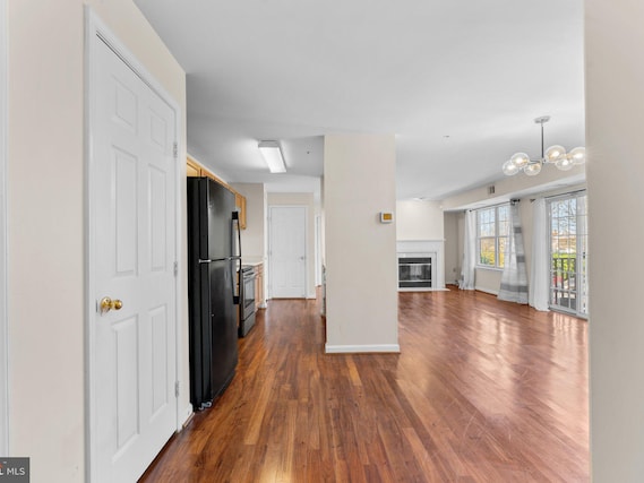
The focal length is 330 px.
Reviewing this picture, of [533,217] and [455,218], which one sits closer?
[533,217]

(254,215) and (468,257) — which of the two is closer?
(254,215)

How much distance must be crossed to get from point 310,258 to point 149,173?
19.1 feet

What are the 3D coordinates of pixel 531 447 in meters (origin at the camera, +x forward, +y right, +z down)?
(1.99, 1.23, 1.21)

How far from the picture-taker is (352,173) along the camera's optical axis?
3.77 meters

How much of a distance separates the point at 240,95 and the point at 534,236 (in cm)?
586

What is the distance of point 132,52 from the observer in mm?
1664

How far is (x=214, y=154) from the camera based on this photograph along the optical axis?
14.7ft

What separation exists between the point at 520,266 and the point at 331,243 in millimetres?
4823

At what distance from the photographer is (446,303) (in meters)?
6.86

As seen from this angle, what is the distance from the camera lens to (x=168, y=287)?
2013mm

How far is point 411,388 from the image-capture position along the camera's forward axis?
2814mm

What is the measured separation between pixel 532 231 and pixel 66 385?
714 cm

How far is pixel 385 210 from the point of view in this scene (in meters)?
3.77

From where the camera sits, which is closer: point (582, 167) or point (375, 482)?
point (375, 482)

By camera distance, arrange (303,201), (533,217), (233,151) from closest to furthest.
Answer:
(233,151), (533,217), (303,201)

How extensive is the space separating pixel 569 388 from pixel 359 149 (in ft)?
9.64

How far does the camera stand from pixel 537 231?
619 centimetres

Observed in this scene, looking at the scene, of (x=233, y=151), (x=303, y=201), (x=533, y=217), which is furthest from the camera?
(x=303, y=201)

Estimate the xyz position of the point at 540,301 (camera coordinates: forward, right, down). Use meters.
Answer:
(6.12, 3.93, 1.08)

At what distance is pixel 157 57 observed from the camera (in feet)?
6.41

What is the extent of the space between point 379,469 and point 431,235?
7980 mm

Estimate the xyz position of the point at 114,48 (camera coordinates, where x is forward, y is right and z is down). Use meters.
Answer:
(1.50, -0.95, -0.89)
